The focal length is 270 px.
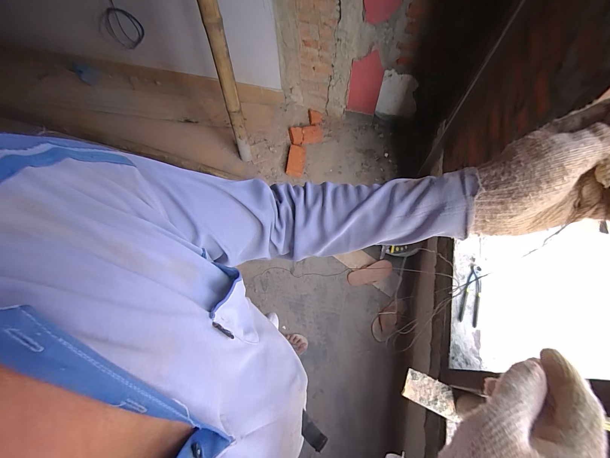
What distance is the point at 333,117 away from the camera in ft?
6.15

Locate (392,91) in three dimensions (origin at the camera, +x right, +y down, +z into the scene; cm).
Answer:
(51.6, -81.3, 160.7)

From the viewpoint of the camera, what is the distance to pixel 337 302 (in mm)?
1357

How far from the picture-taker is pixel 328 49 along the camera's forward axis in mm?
1493

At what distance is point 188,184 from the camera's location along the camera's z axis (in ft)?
0.88

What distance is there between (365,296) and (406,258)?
0.28 metres

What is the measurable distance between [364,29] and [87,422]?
1.68 metres

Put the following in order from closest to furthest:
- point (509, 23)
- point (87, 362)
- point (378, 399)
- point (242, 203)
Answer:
point (87, 362)
point (242, 203)
point (509, 23)
point (378, 399)

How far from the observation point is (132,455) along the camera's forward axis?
15.5 centimetres

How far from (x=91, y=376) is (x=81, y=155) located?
0.14m

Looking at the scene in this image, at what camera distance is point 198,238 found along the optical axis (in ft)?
0.82

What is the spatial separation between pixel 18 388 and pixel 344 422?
50.32 inches

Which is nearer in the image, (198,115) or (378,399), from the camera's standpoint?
(378,399)

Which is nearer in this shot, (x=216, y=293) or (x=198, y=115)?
(x=216, y=293)

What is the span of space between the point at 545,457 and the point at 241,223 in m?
0.30

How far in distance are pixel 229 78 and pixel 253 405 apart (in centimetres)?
125.6

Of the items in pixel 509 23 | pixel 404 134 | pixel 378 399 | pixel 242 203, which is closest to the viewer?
pixel 242 203

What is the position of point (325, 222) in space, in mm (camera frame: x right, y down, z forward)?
(23, -8, 309)

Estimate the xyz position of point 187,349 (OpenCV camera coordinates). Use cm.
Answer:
(-8.5, 8.8, 19.7)

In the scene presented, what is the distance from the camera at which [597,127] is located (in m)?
0.18

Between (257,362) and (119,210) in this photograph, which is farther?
(257,362)

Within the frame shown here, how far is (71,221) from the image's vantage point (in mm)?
167

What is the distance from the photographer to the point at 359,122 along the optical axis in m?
1.82
